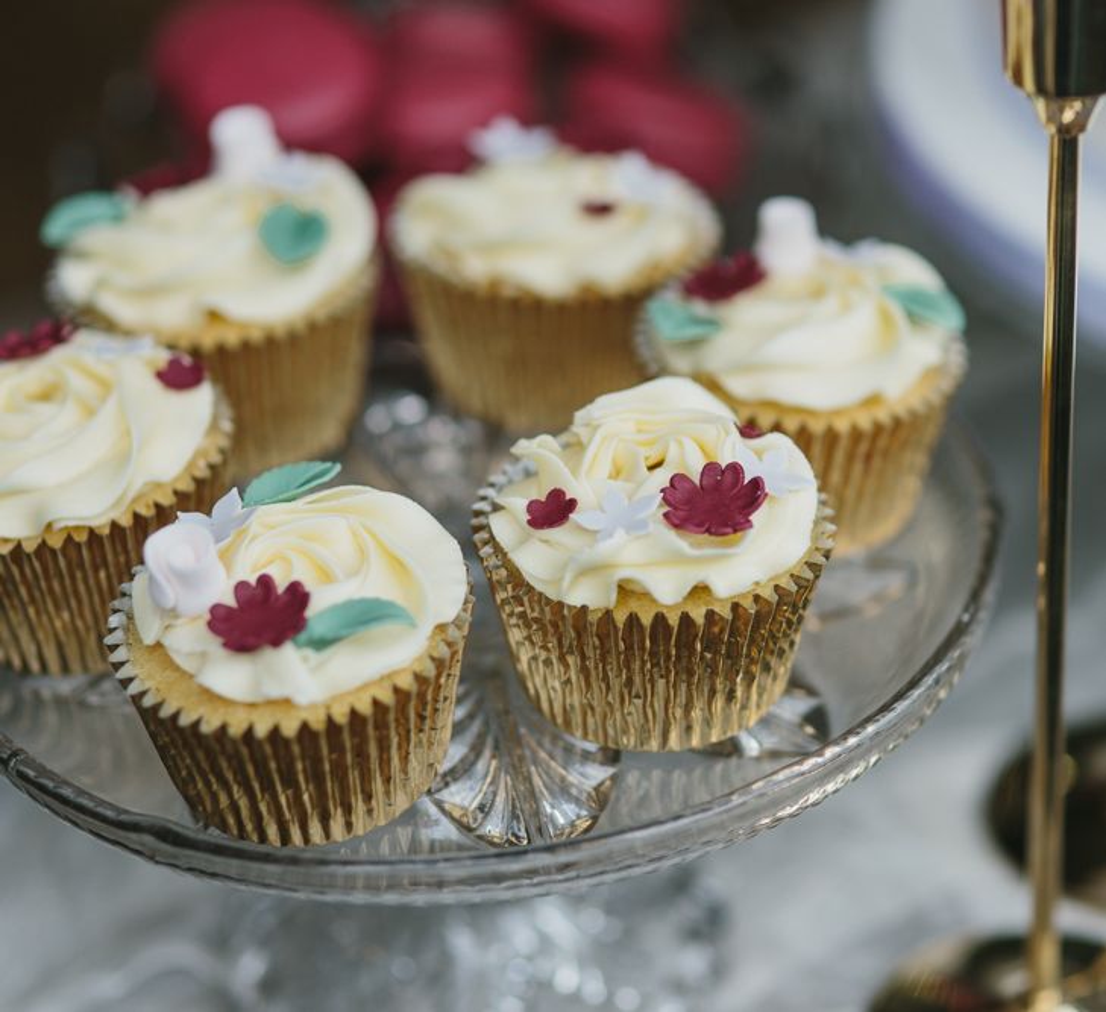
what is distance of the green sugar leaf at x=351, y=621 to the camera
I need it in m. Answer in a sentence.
The estimated depth of the green sugar leaf at x=351, y=621 from the camera is 0.411 meters.
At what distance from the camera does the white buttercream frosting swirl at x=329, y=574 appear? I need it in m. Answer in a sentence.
The z-distance from the camera to the white buttercream frosting swirl at x=329, y=574 is 0.425 meters.
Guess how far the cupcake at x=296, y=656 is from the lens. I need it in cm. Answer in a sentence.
The cupcake at x=296, y=656 has a depth from the camera of 41.0 centimeters.
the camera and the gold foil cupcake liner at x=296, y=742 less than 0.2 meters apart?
no
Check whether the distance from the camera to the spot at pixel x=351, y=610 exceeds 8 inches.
yes
